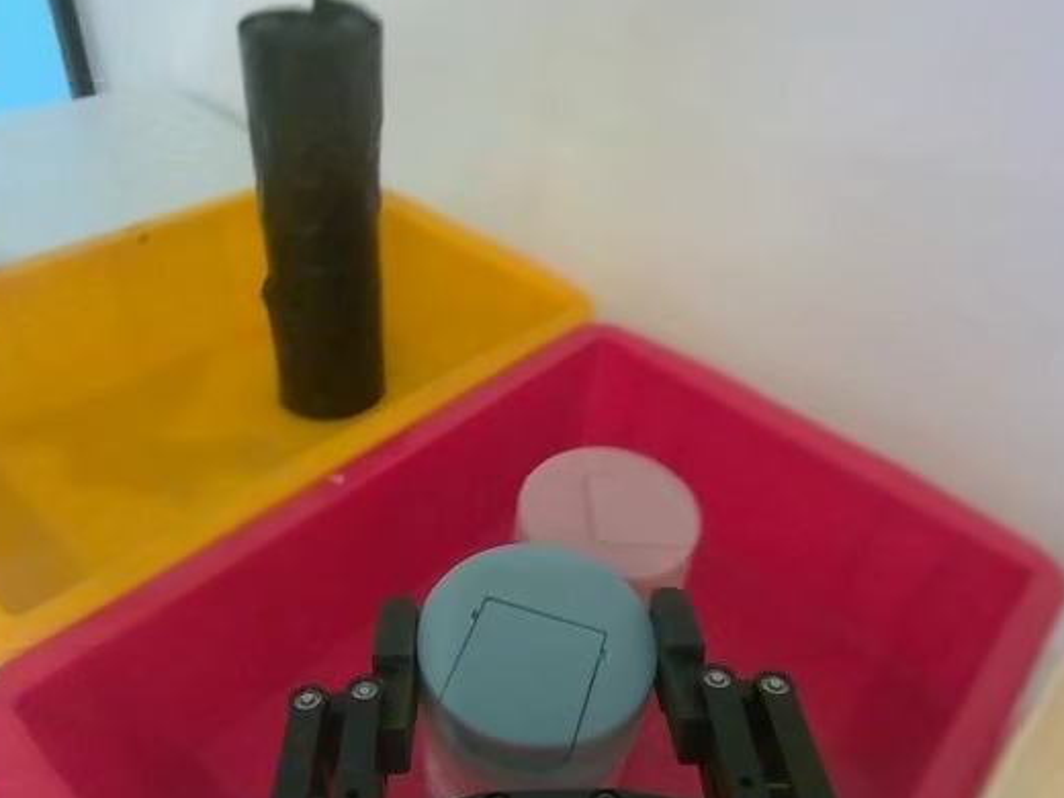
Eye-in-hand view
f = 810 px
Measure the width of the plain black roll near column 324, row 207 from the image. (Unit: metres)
0.044 metres
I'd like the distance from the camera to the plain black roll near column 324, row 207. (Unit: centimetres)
29.1 centimetres
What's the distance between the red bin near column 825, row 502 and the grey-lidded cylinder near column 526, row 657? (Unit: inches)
6.1 inches
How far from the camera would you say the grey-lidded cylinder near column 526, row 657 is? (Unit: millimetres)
156 millimetres
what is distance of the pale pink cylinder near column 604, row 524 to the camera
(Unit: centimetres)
21.5 centimetres
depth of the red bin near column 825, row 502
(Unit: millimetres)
271 millimetres
